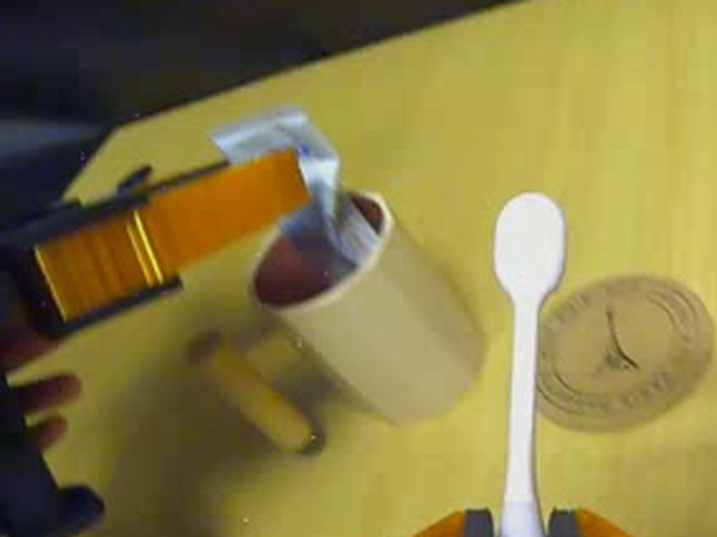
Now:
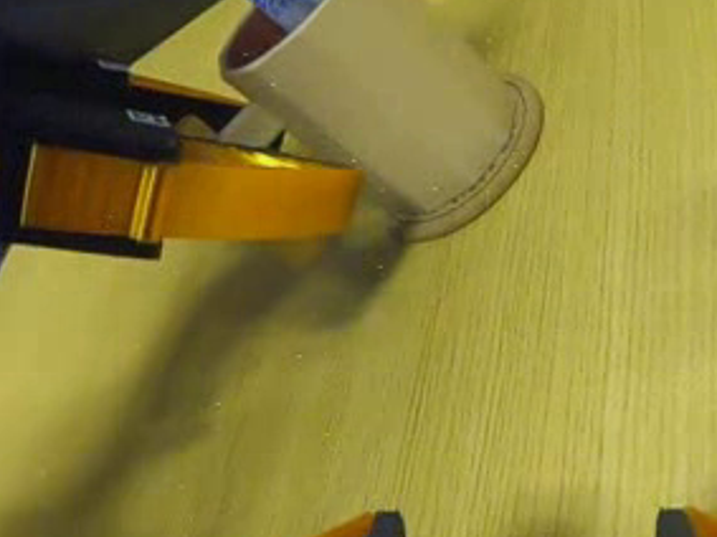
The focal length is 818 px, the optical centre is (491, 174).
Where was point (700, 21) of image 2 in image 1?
out of view
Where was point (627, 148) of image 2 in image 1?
out of view
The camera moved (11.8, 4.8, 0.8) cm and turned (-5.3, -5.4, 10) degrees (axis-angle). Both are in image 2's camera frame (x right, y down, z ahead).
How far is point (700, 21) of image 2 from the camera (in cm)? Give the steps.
Same point in image 1: out of view, so can't triangulate
Estimated depth ≈ 30.1 cm
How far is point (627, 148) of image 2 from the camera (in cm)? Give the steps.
Same point in image 1: out of view, so can't triangulate
Estimated depth ≈ 28.4 cm
